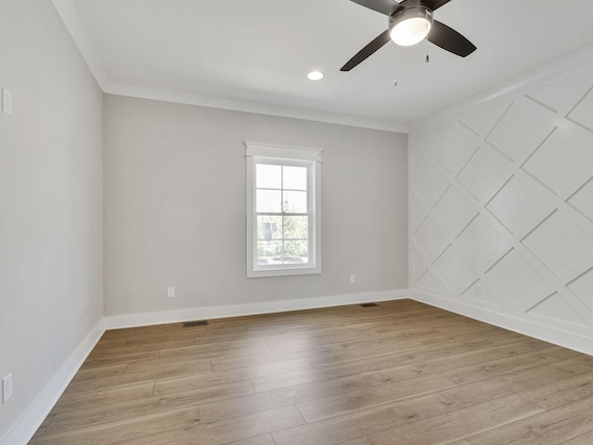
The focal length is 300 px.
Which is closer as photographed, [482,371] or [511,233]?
[482,371]

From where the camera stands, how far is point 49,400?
71.6 inches

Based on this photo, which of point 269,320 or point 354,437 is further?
point 269,320

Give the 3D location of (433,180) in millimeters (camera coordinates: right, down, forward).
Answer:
(1954, -598, 4341)

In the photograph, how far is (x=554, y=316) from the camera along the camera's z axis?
9.60ft

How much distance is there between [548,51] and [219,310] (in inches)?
167

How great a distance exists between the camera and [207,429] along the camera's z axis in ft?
5.44

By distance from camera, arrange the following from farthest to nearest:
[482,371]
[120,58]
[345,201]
1. [345,201]
2. [120,58]
3. [482,371]

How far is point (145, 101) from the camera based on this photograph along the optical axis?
342cm

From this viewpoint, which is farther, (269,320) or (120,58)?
(269,320)

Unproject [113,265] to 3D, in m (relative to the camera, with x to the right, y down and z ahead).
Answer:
(-2.02, 0.47, 3.28)

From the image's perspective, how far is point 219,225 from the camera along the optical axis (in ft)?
12.2

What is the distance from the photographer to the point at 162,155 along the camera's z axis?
3481 millimetres

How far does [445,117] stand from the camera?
414 centimetres

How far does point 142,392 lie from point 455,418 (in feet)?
6.57

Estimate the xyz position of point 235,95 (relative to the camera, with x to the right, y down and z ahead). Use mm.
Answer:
(-747, -1541, 3629)

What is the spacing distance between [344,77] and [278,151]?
124 cm

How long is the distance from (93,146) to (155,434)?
258cm

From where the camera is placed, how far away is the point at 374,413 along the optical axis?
182 centimetres

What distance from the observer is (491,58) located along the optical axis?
285 centimetres

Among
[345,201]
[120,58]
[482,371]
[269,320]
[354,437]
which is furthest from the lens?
[345,201]

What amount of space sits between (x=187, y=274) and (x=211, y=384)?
1.66 metres

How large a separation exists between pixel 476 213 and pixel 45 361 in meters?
4.28
